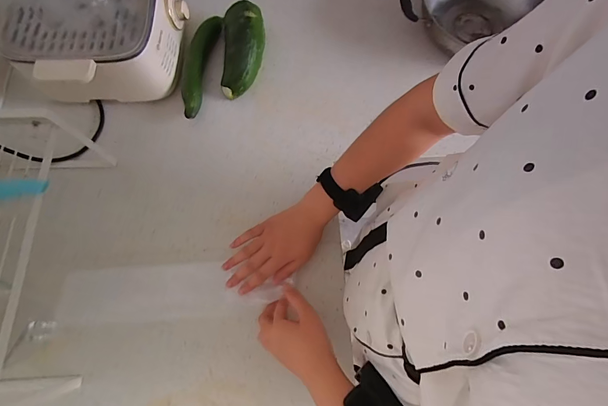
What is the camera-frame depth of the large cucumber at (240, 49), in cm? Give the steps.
Edges: (243, 0), (241, 96)
True size across the line of sight ≈ 17.7 cm
Apparent size = √((243 - 241)² + (96 - 0)²) = 96 px
Focal length ≈ 340 px
Distance = focal length · true size / apparent size = 340 · 17.7 / 96 = 62.7 cm
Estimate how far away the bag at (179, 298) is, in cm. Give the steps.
Edges: (57, 301), (279, 287)
True size across the line of sight ≈ 32.6 cm
Apparent size = √((279 - 57)² + (301 - 287)²) = 222 px
Distance = focal length · true size / apparent size = 340 · 32.6 / 222 = 49.9 cm
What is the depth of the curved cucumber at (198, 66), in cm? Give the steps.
Edges: (214, 16), (185, 117)
True size across the line of sight ≈ 19.2 cm
Apparent size = √((214 - 185)² + (117 - 16)²) = 105 px
Distance = focal length · true size / apparent size = 340 · 19.2 / 105 = 62.2 cm
